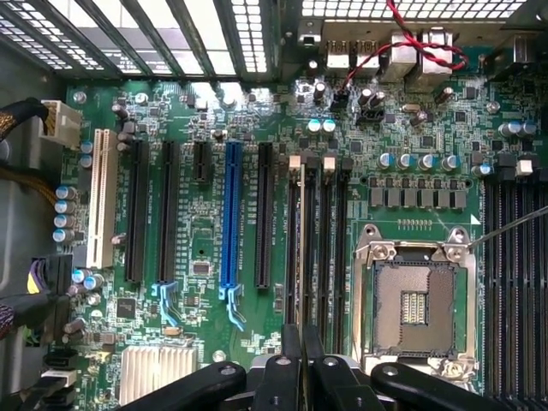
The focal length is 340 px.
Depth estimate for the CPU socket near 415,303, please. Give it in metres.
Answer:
0.211 meters
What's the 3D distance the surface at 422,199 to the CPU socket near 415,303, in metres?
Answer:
0.066 meters
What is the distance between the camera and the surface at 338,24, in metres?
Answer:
0.188 meters
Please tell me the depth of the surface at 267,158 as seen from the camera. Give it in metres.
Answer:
0.213 meters
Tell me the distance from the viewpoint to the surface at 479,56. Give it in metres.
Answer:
0.211 meters
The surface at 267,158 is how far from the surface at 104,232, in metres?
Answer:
0.111 meters
